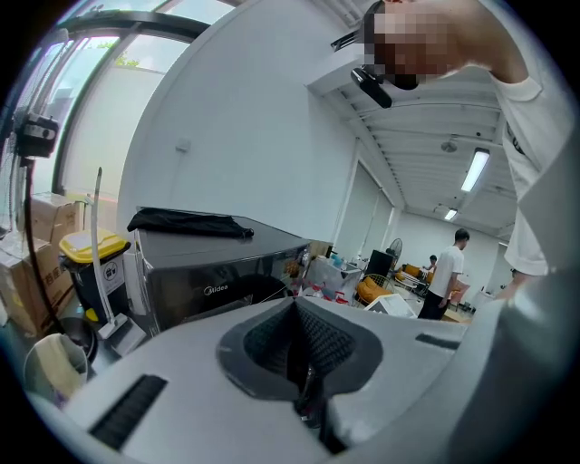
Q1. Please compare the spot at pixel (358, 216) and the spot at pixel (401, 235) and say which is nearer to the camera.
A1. the spot at pixel (358, 216)

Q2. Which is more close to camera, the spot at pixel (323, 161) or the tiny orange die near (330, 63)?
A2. tiny orange die not visible

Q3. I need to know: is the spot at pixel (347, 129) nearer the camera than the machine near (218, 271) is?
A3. no

